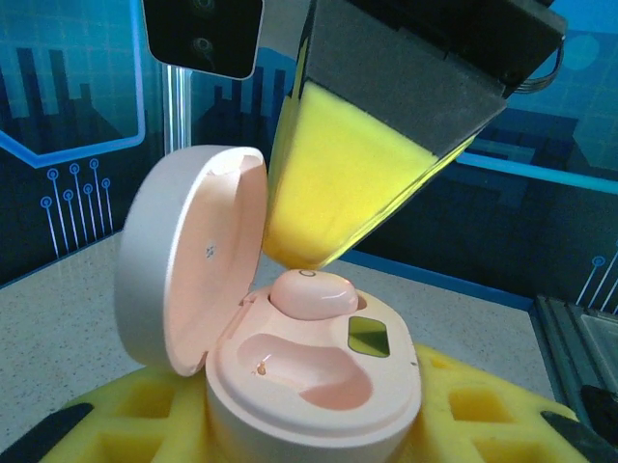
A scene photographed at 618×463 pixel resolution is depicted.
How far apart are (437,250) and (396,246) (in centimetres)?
7.4

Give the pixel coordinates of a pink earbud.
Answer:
(311, 292)

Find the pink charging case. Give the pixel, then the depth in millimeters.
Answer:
(319,395), 64 millimeters

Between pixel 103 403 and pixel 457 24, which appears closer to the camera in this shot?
pixel 103 403

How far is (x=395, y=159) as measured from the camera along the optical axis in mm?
81

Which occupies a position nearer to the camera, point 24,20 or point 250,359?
point 250,359

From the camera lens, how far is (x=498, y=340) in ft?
1.719

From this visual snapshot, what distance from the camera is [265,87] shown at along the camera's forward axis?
2.239 feet

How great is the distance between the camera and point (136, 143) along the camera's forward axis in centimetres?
69.4

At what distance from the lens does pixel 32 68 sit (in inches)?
19.45

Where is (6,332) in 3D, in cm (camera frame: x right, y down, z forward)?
(-35.1, 11.8, 43.1)

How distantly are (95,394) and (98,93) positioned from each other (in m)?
0.656

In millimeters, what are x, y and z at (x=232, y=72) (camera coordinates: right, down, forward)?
(-31, -64, 152)

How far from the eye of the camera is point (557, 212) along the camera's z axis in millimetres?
588

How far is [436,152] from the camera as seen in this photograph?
0.082 metres

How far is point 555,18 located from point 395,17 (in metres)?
0.042

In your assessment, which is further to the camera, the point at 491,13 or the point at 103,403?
the point at 491,13

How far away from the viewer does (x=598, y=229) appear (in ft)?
1.892
